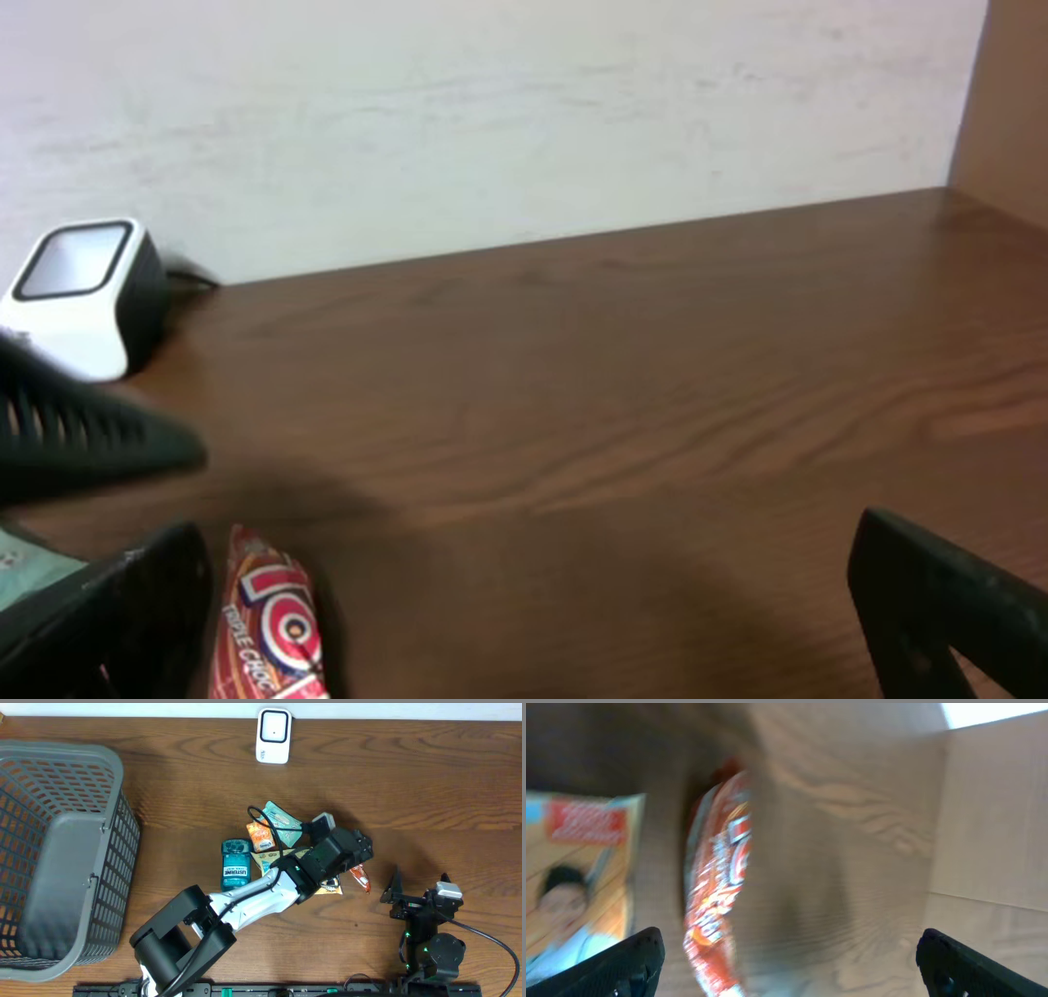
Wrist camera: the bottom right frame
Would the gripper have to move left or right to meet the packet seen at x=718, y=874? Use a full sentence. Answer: Relative to the end effector, the packet seen at x=718, y=874 falls on the left.
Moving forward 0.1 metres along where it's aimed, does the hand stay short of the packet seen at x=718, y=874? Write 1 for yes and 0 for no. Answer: 0
